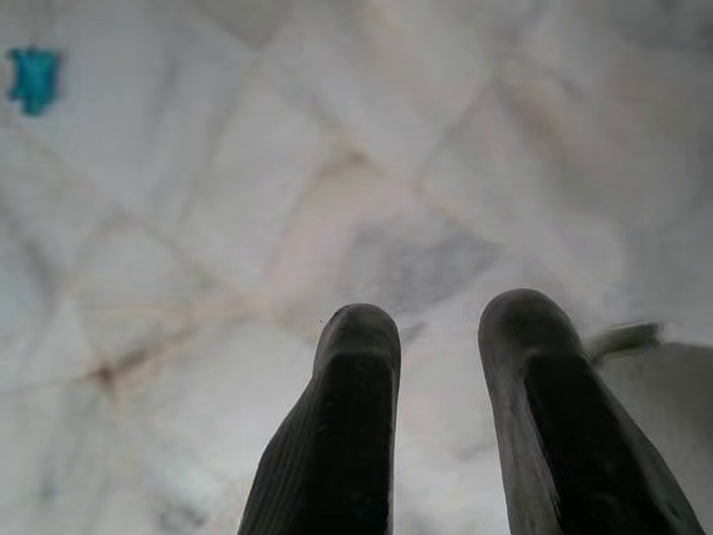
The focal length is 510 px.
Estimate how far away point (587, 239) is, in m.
0.60
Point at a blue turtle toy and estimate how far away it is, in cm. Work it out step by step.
Pixel: (34, 63)
Opposite edges: (33, 47), (33, 115)
Apparent size = 115 - 47 = 68 px
Actual size ~ 10.1 cm
Distance from the camera = focal length * actual size / apparent size = 510 * 10.1 / 68 = 75.8 cm
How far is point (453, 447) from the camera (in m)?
0.65
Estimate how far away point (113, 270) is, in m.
0.77
